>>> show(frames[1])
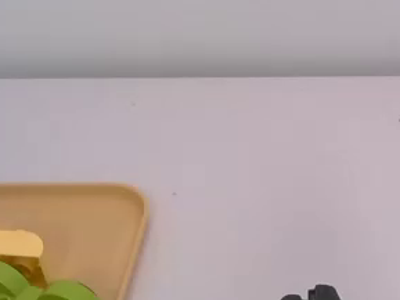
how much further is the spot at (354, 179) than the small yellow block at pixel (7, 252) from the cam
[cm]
Around 7 centimetres, I think.
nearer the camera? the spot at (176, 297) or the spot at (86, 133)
the spot at (176, 297)
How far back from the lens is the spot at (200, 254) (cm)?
Approximately 37 centimetres.
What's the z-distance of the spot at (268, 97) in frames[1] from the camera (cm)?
Close to 53 centimetres.
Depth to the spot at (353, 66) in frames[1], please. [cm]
The camera is 58 centimetres from the spot at (353, 66) in frames[1].
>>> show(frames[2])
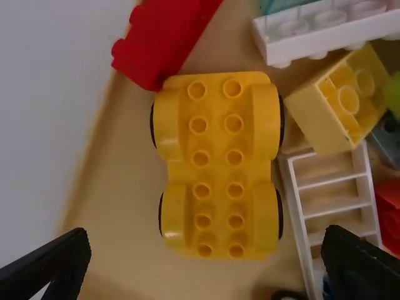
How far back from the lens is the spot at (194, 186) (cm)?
The spot at (194, 186) sits about 12 centimetres away.
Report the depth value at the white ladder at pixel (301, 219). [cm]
Depth: 13 centimetres.
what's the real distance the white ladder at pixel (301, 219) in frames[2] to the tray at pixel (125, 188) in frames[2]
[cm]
Just about 11 centimetres.
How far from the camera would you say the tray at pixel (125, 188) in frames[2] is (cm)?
15 centimetres or so.
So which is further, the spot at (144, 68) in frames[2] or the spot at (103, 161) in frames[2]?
The spot at (103, 161) in frames[2] is further away.
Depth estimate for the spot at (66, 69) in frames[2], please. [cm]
Approximately 14 centimetres.
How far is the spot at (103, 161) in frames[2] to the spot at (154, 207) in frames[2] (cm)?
Close to 4 centimetres.
